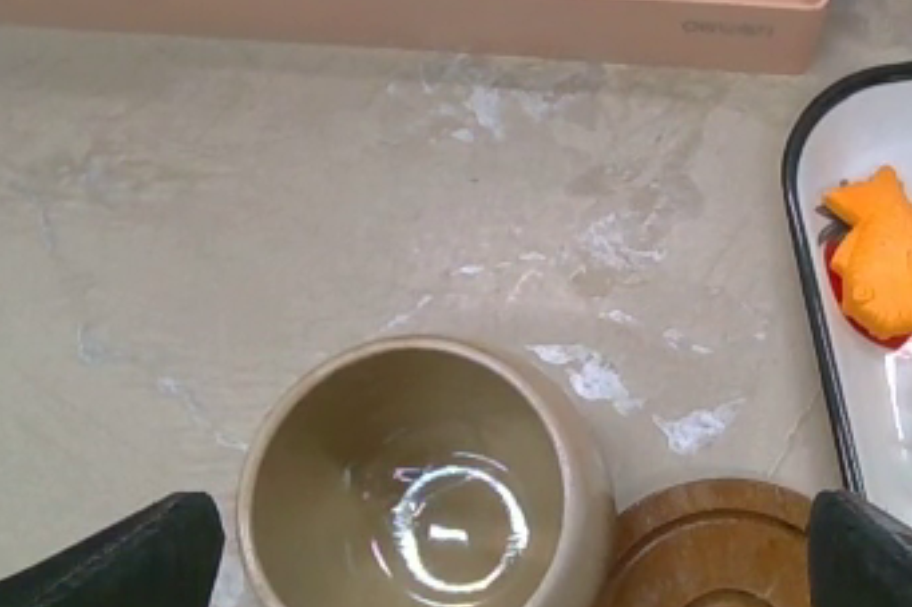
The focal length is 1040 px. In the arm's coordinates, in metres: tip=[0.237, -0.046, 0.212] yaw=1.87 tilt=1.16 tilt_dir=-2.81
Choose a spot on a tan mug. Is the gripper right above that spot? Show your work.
Tan mug: pixel (426, 498)
Spot straight below the gripper: (558, 588)
Gap right in the image ≈ -0.048 m
Gap up in the image ≈ 0.036 m
Image right, in the arm's axes = (cos(yaw), sin(yaw)) = (cos(1.87), sin(1.87)) = (-0.295, 0.956)
Image up, in the arm's axes = (-sin(yaw), cos(yaw)) = (-0.956, -0.295)
Move = gap right × image right + gap up × image up = -0.048 × (-0.295, 0.956) + 0.036 × (-0.956, -0.295) = (-0.020, -0.057) m
New position = tip + move = (0.237, -0.046) + (-0.020, -0.057) = (0.217, -0.103) m
Distance to move = √((-0.020)² + (-0.057)²) = 0.060 m
Lined up (within 0.02 m)? 0.060 ≥ 0.02, so no
